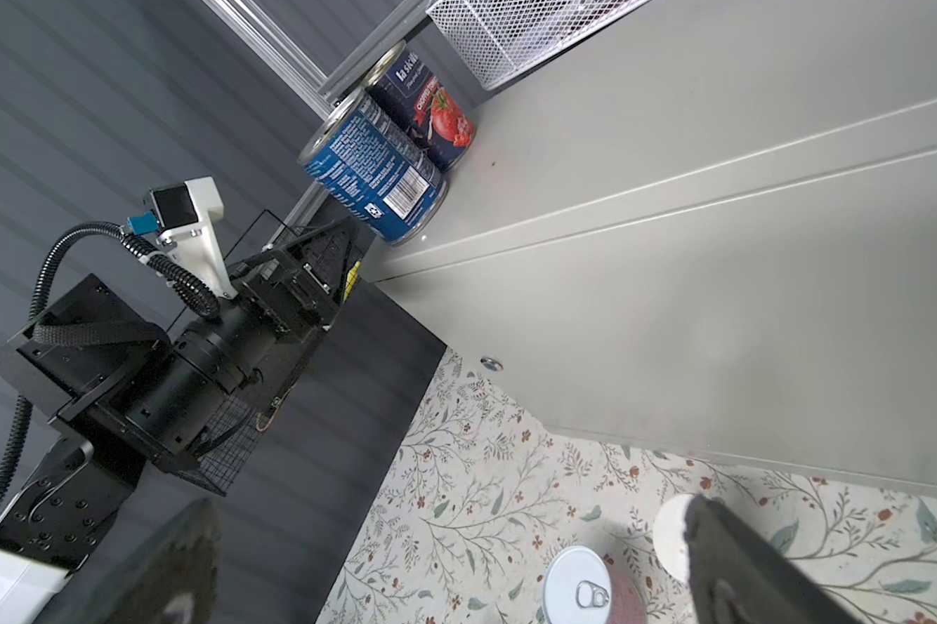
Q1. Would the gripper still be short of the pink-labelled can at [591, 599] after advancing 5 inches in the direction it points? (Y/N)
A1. Y

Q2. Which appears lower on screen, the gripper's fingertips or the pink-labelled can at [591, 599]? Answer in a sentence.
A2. In the photo, the pink-labelled can at [591, 599] appears lower than the gripper's fingertips.

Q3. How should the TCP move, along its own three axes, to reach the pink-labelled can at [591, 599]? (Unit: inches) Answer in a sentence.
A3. The fingertips will meet the pink-labelled can at [591, 599] after a gripper-frame move of 4.9 inches to the right, 14.2 inches down and 7.3 inches forward.

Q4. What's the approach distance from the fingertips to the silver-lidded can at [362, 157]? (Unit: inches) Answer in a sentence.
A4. The remaining forward travel before the fingers are even with the silver-lidded can at [362, 157] is 12.7 inches.

